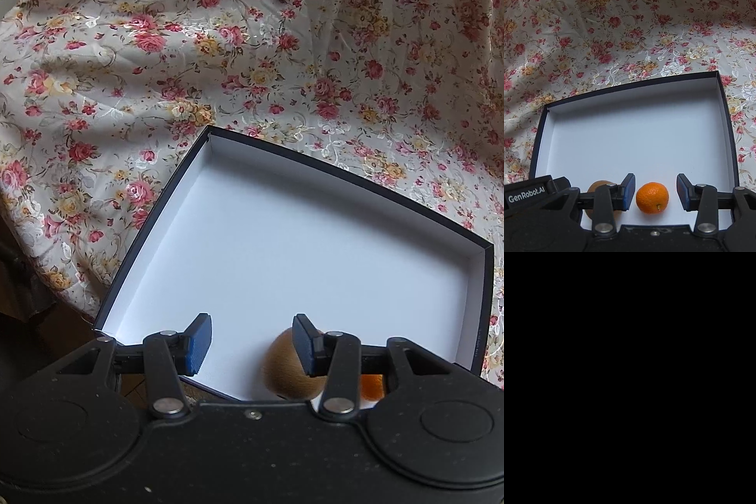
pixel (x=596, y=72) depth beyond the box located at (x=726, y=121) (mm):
198
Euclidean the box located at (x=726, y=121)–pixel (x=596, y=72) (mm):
298
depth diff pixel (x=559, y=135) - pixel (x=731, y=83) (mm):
86
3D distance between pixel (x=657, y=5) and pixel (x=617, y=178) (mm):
357
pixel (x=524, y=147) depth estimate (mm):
344
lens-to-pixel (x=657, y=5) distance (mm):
318
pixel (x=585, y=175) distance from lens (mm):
268
